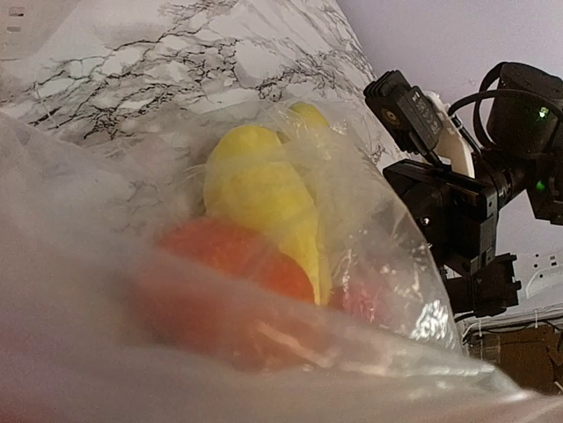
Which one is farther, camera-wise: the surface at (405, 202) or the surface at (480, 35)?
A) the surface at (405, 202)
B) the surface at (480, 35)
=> B) the surface at (480, 35)
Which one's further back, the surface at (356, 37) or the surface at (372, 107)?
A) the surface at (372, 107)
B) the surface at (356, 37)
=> B) the surface at (356, 37)
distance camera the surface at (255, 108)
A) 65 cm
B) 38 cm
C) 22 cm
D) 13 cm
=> C) 22 cm
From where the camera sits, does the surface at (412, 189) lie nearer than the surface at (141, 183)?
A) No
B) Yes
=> A) No
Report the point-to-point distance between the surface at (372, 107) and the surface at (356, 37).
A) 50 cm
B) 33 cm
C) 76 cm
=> A) 50 cm
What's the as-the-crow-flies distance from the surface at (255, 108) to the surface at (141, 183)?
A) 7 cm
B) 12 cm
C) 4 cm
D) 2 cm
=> B) 12 cm
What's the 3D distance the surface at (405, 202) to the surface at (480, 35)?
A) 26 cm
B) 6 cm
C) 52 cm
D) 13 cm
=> C) 52 cm
